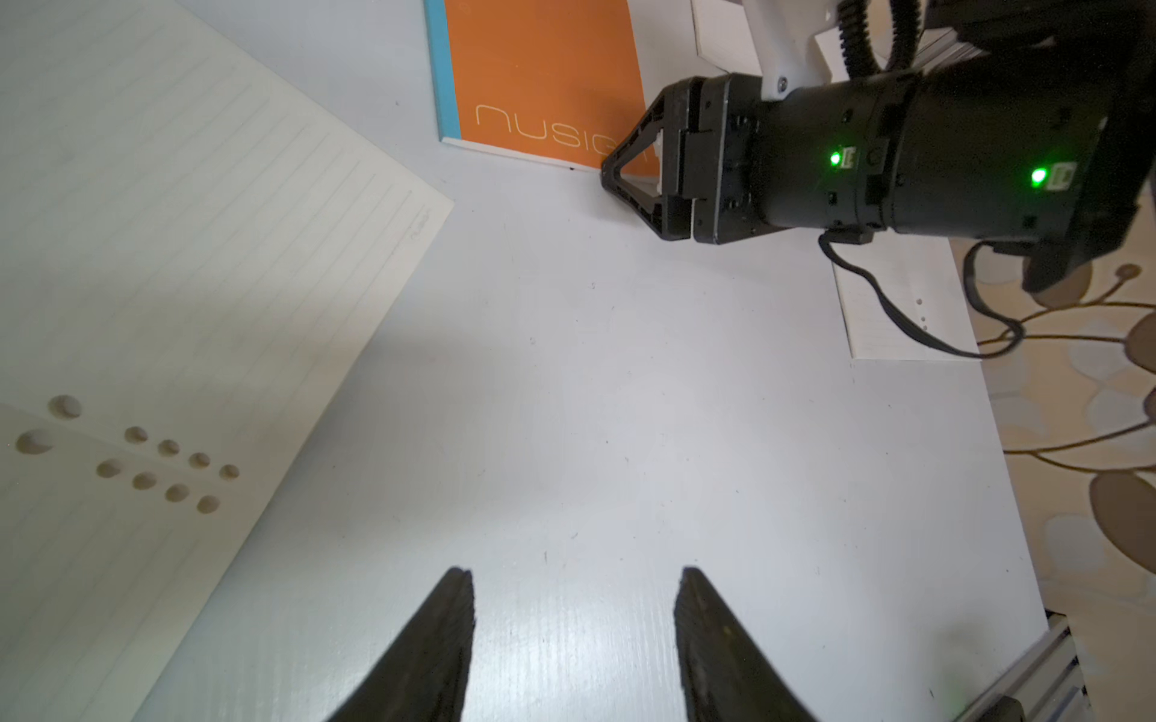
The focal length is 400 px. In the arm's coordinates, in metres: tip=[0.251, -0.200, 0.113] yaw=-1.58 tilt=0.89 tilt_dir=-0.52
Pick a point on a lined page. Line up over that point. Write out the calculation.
Lined page: at (214, 231)
Where the gripper would land: (460, 539)
Gap right in the image ≈ -0.105 m
Gap up in the image ≈ 0.111 m
Image right, in the arm's axes = (cos(yaw), sin(yaw)) = (cos(-1.58), sin(-1.58)) = (-0.009, -1.000)
Image up, in the arm's axes = (-sin(yaw), cos(yaw)) = (1.000, -0.009)
Move = gap right × image right + gap up × image up = -0.105 × (-0.009, -1.000) + 0.111 × (1.000, -0.009) = (0.112, 0.104) m
Goal = tip + move = (0.251, -0.200) + (0.112, 0.104) = (0.363, -0.096) m
Distance to move = √(0.112² + 0.104²) = 0.153 m
Lined up before the move (within 0.02 m)? 0.153 ≥ 0.02, so no
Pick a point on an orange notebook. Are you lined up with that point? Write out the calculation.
Orange notebook: at (536, 64)
Where the gripper would land: (460, 539)
Gap right in the image ≈ 0.025 m
Gap up in the image ≈ 0.257 m
Image right, in the arm's axes = (cos(yaw), sin(yaw)) = (cos(-1.58), sin(-1.58)) = (-0.009, -1.000)
Image up, in the arm's axes = (-sin(yaw), cos(yaw)) = (1.000, -0.009)
Move = gap right × image right + gap up × image up = 0.025 × (-0.009, -1.000) + 0.257 × (1.000, -0.009) = (0.257, -0.027) m
Goal = tip + move = (0.251, -0.200) + (0.257, -0.027) = (0.508, -0.227) m
Distance to move = √(0.257² + (-0.027)²) = 0.258 m
Lined up (within 0.02 m)? 0.258 ≥ 0.02, so no
